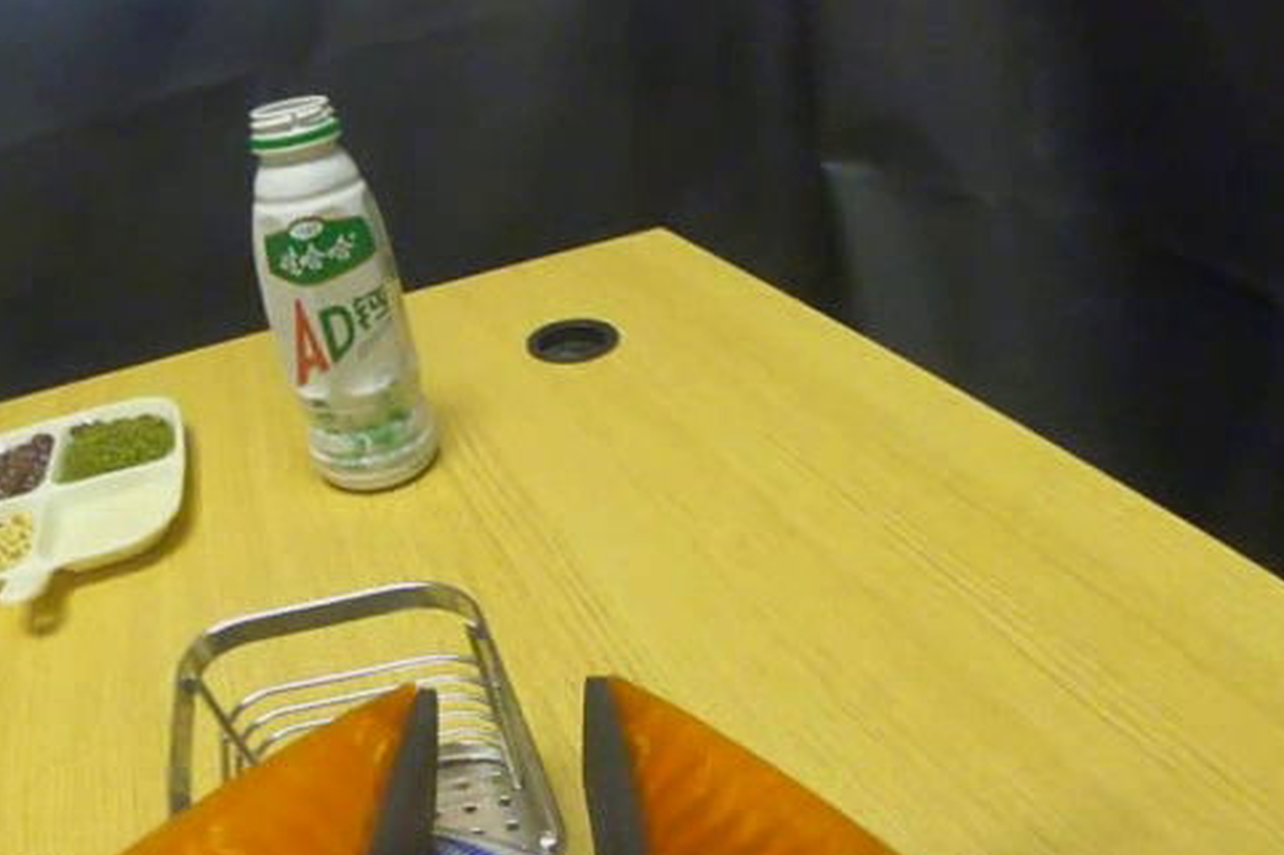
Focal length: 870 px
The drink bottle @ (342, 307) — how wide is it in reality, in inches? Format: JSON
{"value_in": 2.3}
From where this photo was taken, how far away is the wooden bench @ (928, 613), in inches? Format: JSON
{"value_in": 10.4}
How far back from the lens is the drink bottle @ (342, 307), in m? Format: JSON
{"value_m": 0.349}
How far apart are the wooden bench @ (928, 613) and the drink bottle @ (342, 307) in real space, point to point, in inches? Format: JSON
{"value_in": 10.2}
